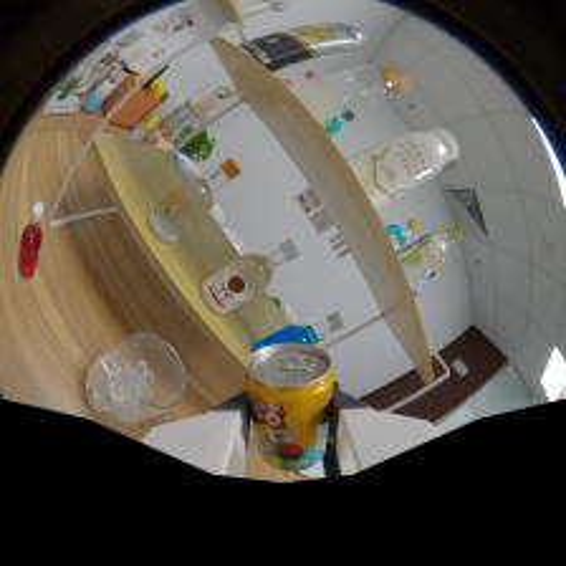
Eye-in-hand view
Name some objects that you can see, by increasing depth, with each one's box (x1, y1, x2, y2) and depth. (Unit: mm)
white bottle: [351, 129, 460, 207]; 148 mm
clear glass bottle: [202, 159, 243, 195]; 167 mm
clear glass with ice: [86, 331, 187, 424]; 174 mm
clear glass bottle: [397, 225, 462, 296]; 177 mm
clear glass bottle: [202, 240, 298, 313]; 189 mm
blue object: [253, 323, 318, 351]; 218 mm
clear glass bottle: [253, 318, 334, 351]; 223 mm
blue object: [323, 116, 341, 136]; 233 mm
clear glass bottle: [387, 220, 419, 250]; 271 mm
blue object: [387, 225, 407, 248]; 272 mm
green plant: [179, 131, 217, 162]; 1111 mm

